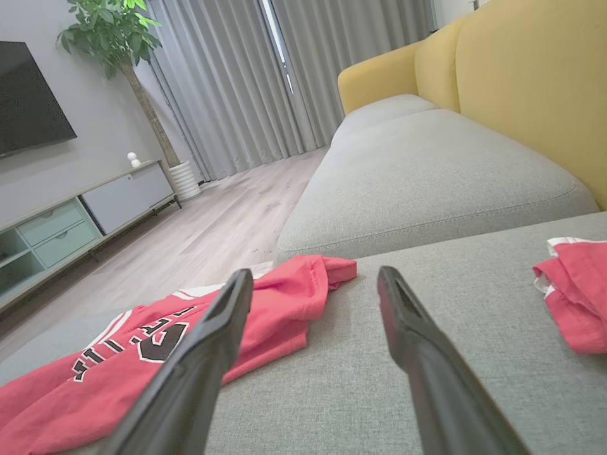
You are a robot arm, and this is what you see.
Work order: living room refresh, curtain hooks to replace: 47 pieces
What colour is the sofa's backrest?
The sofa's backrest is yellow.
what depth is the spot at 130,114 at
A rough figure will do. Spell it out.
ten feet
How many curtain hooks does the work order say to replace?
The work order says to replace 47 pieces.
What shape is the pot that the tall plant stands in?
The pot is round, roughly like a cylinder.
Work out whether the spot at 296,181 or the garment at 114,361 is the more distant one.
the spot at 296,181
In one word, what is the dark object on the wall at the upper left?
Television
